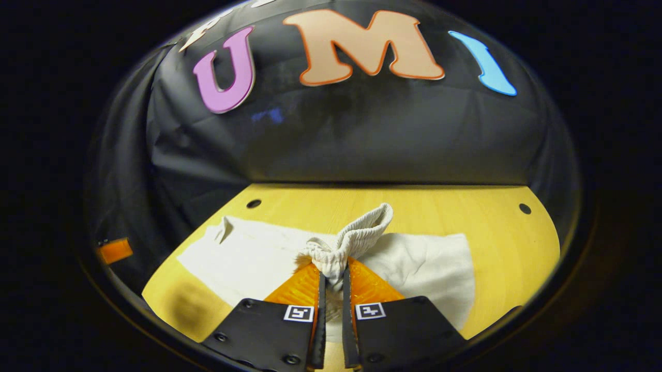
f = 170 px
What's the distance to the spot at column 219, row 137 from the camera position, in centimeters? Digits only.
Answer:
43
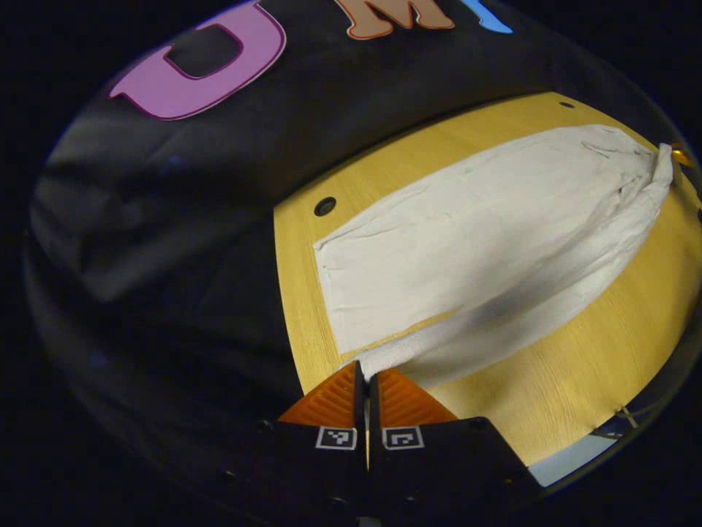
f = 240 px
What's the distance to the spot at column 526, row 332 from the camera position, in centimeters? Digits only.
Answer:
18
